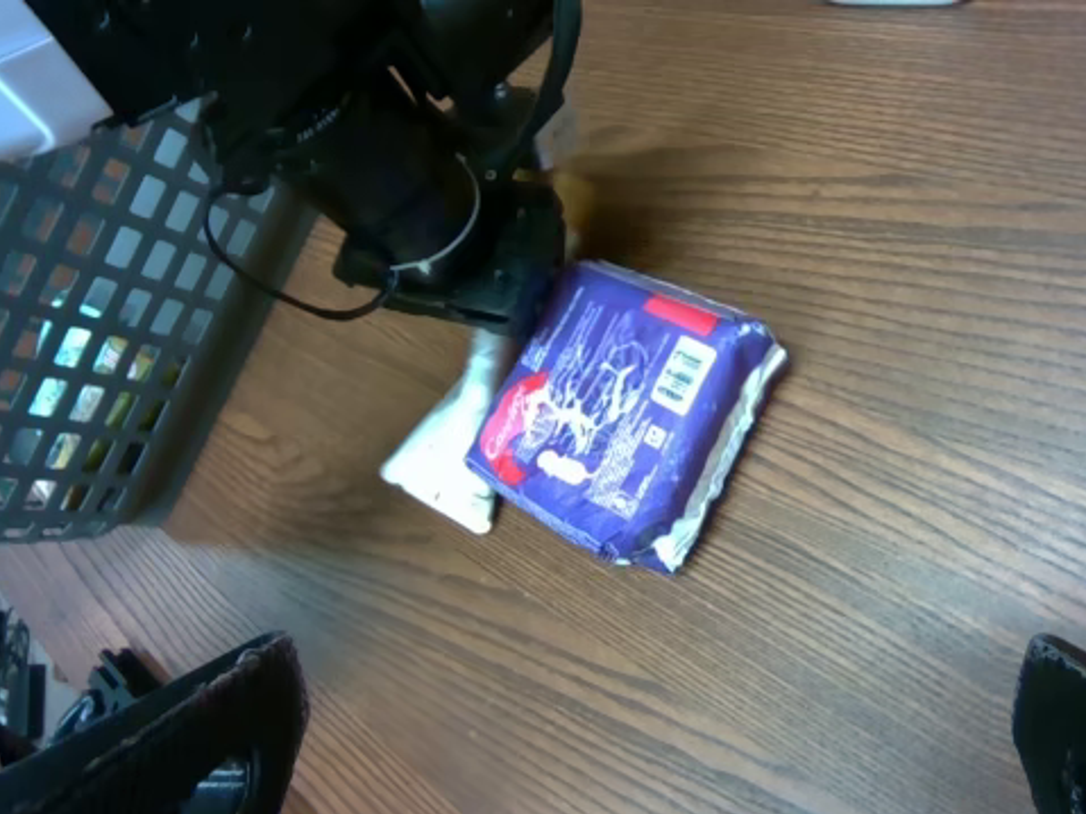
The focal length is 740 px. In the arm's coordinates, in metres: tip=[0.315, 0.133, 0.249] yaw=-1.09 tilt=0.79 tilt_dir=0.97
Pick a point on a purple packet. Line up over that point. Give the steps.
Purple packet: at (633, 388)
Where the gripper would land: (912, 617)
Error right in the image: about -0.110 m
Error up in the image: about 0.103 m
Image right, in the arm's axes = (cos(yaw), sin(yaw)) = (cos(-1.09), sin(-1.09)) = (0.462, -0.887)
Image up, in the arm's axes = (-sin(yaw), cos(yaw)) = (0.887, 0.462)
Move = error right * image right + error up * image up = -0.110 * (0.462, -0.887) + 0.103 * (0.887, 0.462) = (0.041, 0.145) m
Goal = tip + move = (0.315, 0.133) + (0.041, 0.145) = (0.356, 0.278) m
Length of the move = sqrt(0.041^2 + 0.145^2) = 0.151 m
Lined up before moving (within 0.02 m)? 0.151 >= 0.02, so no
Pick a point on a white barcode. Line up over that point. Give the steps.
White barcode: at (690, 363)
Where the gripper would land: (912, 617)
Error right in the image: about -0.080 m
Error up in the image: about 0.112 m
Image right, in the arm's axes = (cos(yaw), sin(yaw)) = (cos(-1.09), sin(-1.09)) = (0.462, -0.887)
Image up, in the arm's axes = (-sin(yaw), cos(yaw)) = (0.887, 0.462)
Move = error right * image right + error up * image up = -0.080 * (0.462, -0.887) + 0.112 * (0.887, 0.462) = (0.062, 0.123) m
Goal = tip + move = (0.315, 0.133) + (0.062, 0.123) = (0.377, 0.256) m
Length of the move = sqrt(0.062^2 + 0.123^2) = 0.138 m
Lined up before moving (within 0.02 m)? 0.138 >= 0.02, so no
